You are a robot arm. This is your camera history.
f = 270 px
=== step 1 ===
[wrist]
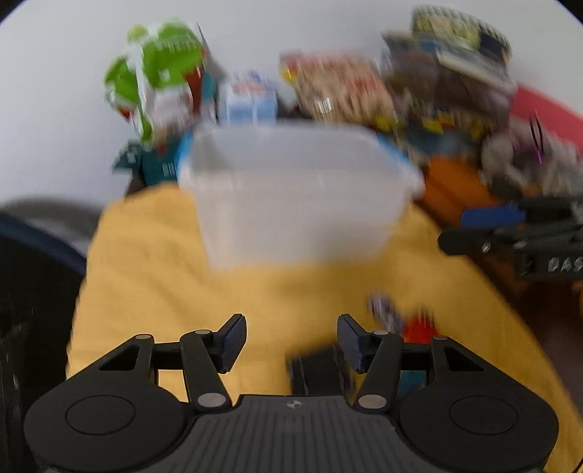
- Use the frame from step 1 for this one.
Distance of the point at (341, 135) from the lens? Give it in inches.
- 15.3 in
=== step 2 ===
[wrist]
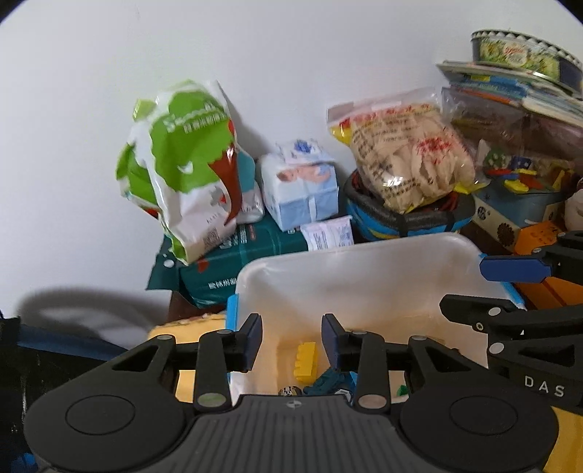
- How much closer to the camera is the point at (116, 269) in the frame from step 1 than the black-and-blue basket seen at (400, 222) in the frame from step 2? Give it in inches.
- 3.8 in
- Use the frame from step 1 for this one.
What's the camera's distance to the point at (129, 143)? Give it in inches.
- 21.4 in
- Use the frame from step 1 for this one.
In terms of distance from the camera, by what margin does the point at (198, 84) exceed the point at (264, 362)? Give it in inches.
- 6.7 in
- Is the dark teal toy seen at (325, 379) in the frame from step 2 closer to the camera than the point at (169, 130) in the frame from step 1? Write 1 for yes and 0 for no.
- 1
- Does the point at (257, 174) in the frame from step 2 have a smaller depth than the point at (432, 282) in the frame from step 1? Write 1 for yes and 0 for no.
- 0
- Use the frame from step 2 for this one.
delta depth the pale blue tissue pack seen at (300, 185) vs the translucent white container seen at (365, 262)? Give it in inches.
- 3.7 in
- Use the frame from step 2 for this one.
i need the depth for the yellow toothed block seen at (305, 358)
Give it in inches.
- 12.3 in
